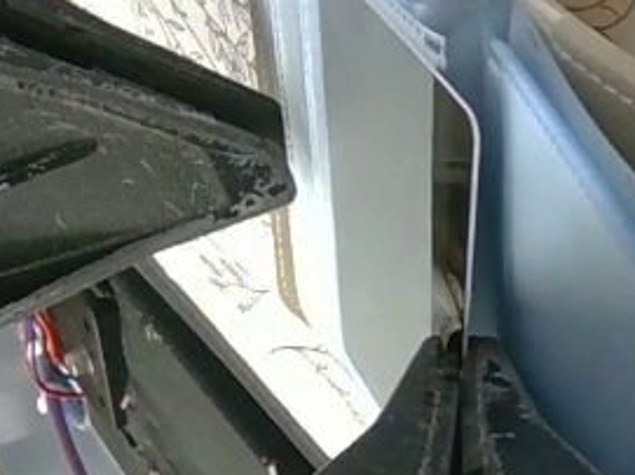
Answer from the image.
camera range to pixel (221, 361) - 32.1 centimeters
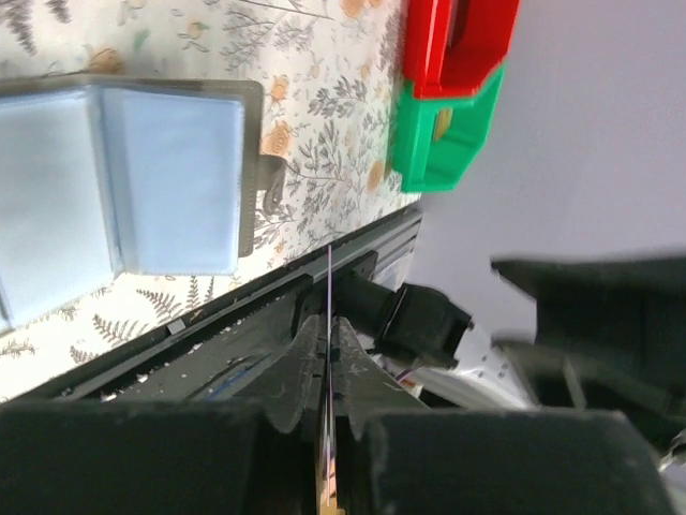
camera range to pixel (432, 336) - 47.8 centimeters
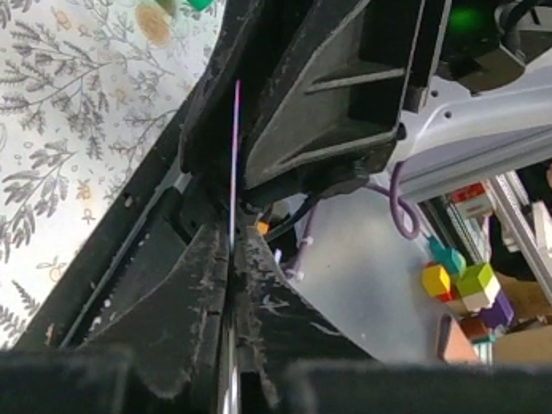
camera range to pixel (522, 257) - 150.4 centimeters
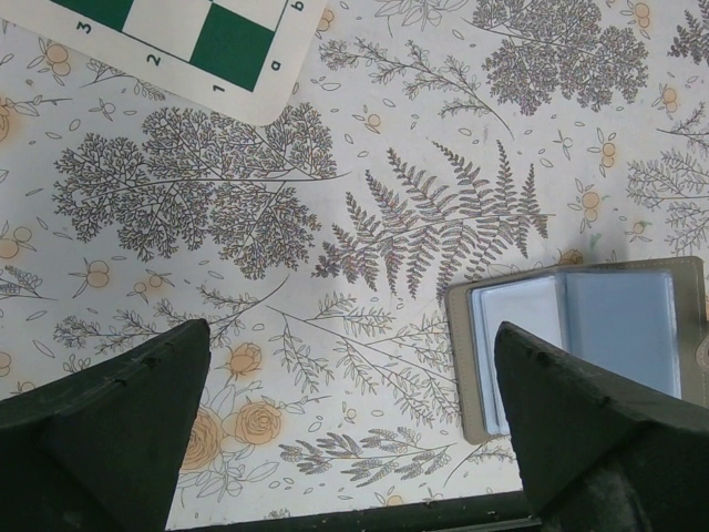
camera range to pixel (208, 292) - 27.2 centimeters
